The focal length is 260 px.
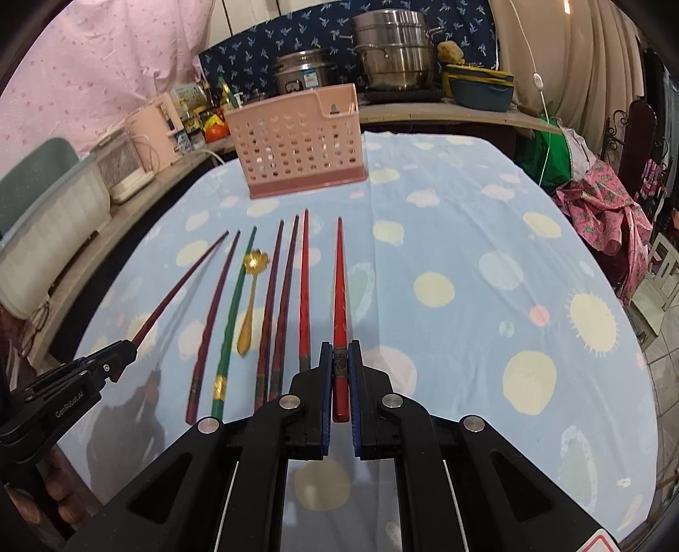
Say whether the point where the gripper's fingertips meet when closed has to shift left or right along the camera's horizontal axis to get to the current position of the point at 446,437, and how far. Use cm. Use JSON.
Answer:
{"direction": "right", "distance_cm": 2.7}

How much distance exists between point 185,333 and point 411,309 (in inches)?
8.15

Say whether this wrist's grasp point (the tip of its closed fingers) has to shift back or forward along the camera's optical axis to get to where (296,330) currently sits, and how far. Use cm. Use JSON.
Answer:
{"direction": "forward", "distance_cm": 7.4}

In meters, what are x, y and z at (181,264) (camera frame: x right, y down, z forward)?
(-0.209, -0.028, 0.298)

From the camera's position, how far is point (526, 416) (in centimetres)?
12.3

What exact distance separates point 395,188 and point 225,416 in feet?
1.06

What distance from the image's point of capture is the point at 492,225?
0.820 feet

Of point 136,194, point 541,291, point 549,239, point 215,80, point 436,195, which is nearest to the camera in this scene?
point 541,291

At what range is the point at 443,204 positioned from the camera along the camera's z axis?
0.29 metres

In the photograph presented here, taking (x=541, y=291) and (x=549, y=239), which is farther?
(x=549, y=239)

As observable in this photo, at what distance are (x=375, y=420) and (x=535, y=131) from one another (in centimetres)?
101.5

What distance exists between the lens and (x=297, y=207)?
33.2cm

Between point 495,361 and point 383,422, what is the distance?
13.1cm

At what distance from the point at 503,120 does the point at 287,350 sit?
782 millimetres

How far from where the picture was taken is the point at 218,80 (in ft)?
3.12

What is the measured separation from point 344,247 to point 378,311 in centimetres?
8.5

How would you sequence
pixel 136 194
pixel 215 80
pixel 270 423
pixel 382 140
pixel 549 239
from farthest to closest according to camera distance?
pixel 215 80
pixel 136 194
pixel 382 140
pixel 549 239
pixel 270 423

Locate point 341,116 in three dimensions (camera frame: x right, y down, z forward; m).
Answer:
(0.000, -0.223, 0.297)

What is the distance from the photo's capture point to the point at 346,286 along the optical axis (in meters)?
0.23

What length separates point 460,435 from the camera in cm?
5.6

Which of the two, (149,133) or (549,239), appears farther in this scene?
(149,133)

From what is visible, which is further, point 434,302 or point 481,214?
point 481,214

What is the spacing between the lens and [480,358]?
159mm

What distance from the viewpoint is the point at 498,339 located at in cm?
16.5

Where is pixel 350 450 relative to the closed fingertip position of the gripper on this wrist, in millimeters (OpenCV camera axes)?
(4, 62, 6)

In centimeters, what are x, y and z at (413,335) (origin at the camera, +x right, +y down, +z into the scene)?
(5.1, 3.6, 18.2)

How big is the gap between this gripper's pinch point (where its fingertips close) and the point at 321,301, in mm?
94
